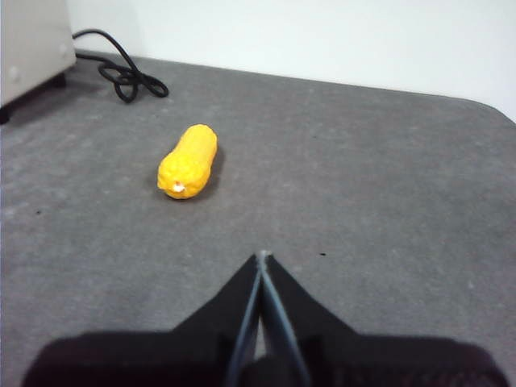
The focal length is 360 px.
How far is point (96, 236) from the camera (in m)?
0.294
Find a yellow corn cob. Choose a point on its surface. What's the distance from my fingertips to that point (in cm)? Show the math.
Where the fingertips would meet: at (264, 262), depth ≈ 13.4 cm
Yellow corn cob: at (185, 168), depth ≈ 33.1 cm
Forward = object depth - fingertip depth = 33.1 - 13.4 = 19.7 cm
Right of the fingertips ≈ -7.1 cm
Down from the fingertips ≈ -4.7 cm
Total distance = √(forward² + right² + down²) = √(19.7² + (-7.1)² + (-4.7)²) = 21.5 cm
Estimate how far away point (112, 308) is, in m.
0.240
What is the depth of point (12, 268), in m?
0.258
